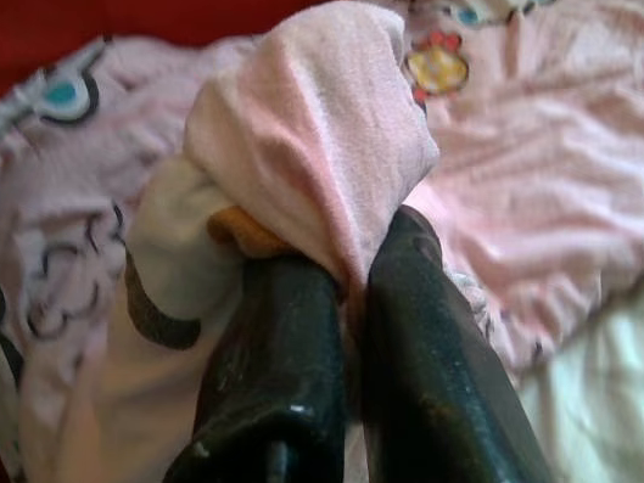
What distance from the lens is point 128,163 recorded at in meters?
0.390

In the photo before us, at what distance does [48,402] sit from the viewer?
0.349m

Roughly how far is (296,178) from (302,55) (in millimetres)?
23

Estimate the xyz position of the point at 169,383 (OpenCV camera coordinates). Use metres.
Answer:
(-0.034, 0.031, 0.109)

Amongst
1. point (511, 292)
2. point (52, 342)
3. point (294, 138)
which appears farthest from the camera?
point (52, 342)

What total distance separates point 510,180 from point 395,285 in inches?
13.60

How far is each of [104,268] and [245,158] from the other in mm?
324

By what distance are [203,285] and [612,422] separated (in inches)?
12.18

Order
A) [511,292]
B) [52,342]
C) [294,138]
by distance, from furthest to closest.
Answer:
[52,342] → [511,292] → [294,138]

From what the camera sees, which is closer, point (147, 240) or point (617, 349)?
point (147, 240)

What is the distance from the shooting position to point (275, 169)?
7.4 centimetres

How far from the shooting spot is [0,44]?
380 mm

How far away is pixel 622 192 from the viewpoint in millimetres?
344

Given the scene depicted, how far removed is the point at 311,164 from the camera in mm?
72

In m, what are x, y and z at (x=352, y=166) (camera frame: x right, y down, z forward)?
(0.005, -0.012, 0.076)

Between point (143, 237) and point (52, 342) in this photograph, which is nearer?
point (143, 237)

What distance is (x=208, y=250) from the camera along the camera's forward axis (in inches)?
3.18

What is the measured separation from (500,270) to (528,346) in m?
0.049

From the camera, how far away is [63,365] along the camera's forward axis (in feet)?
1.147

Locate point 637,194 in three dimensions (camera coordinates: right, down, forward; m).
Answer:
(0.224, -0.034, 0.342)

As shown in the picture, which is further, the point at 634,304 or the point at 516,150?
the point at 516,150

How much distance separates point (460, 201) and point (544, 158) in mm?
86

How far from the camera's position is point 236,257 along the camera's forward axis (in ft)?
0.264
